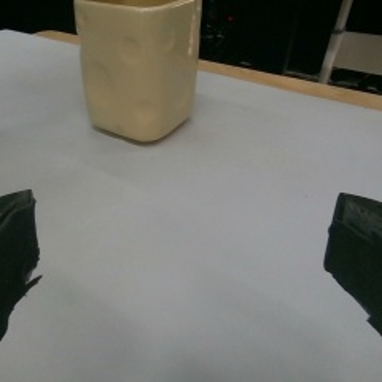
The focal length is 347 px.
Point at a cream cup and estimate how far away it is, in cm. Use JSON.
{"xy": [139, 67], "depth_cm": 25.7}
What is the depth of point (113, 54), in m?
0.26
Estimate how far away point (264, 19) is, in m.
1.59
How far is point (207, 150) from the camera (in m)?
0.30
